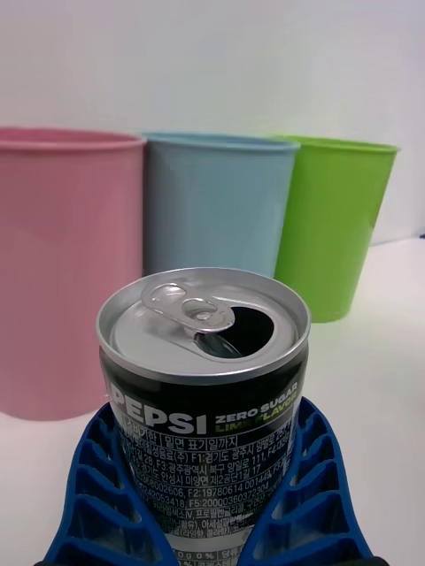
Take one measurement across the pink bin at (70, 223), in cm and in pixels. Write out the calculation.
True span ≈ 26.4 cm
Edge pixels: (66, 417), (72, 131)
Apparent span = √((72 - 66)² + (417 - 131)²) = 286 px
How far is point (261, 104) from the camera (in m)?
0.464
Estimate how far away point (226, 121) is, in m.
0.447
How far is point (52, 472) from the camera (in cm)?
25.5
